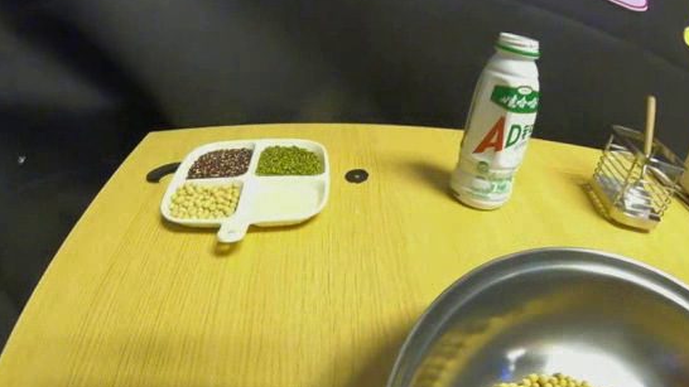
Could you check which is nearer to the camera, the shiny silver pot @ x=645, y=334 or the spot at pixel x=380, y=183? Reply in plain English.
Answer:
Between the shiny silver pot @ x=645, y=334 and the spot at pixel x=380, y=183, the lens is nearest to the shiny silver pot @ x=645, y=334.
Camera-to-spot at pixel x=311, y=308 range in m? Reply in plain English.
Answer:
The distance between the lens and the spot at pixel x=311, y=308 is 0.277 metres.
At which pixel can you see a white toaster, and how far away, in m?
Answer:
I can't see the white toaster here.
